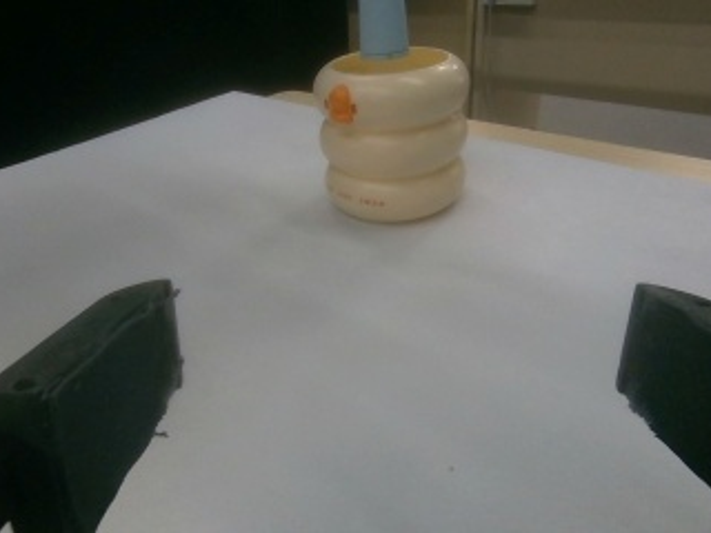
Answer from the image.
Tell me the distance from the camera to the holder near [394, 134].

I'd estimate 0.299 meters.

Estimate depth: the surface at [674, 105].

Its depth is about 1.422 meters.

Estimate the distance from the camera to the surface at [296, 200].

I'd say 0.377 meters.

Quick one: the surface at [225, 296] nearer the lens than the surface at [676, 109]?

Yes

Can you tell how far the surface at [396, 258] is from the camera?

Its depth is about 0.302 meters.

